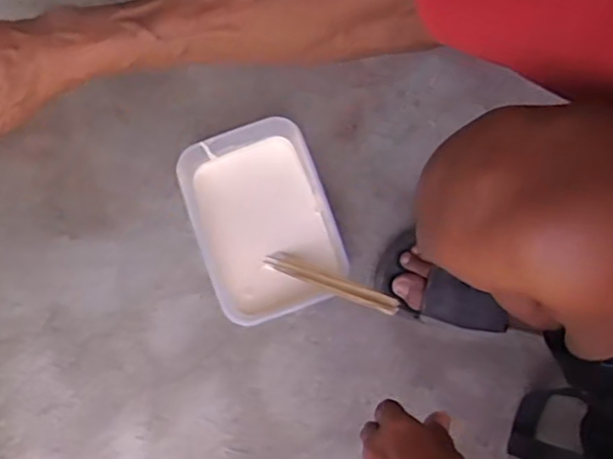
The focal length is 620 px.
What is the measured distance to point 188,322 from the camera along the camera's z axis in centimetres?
69.5

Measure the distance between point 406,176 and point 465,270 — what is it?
437mm

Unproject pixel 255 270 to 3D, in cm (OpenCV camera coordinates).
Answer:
(-5.6, 4.5, 67.8)

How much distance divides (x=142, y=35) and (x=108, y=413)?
0.467 meters

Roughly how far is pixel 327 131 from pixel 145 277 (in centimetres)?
26.9

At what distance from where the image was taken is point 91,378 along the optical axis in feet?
2.244

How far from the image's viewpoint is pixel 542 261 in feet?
0.922

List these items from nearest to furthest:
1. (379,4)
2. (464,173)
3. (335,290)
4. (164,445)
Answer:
(464,173) → (379,4) → (335,290) → (164,445)

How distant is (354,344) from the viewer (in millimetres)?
705

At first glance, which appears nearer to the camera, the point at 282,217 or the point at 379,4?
the point at 379,4

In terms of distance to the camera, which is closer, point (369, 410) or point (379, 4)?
point (379, 4)

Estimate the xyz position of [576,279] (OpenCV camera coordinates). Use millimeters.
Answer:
(120, 22, 285)

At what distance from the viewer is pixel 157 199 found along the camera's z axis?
2.343 feet

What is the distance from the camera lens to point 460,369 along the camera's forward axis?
707 mm

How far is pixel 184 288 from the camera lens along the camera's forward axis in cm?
70.1

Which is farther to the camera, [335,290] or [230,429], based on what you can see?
[230,429]

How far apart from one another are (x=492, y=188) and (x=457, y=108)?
1.592ft

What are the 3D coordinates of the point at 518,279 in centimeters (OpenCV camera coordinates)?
(9.5, 2.2, 28.7)

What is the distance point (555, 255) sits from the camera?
0.280 m

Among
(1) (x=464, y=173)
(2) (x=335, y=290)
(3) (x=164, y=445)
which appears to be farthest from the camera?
(3) (x=164, y=445)

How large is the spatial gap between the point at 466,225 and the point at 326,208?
1.314 feet

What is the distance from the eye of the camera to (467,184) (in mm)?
295

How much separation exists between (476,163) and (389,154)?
17.42 inches
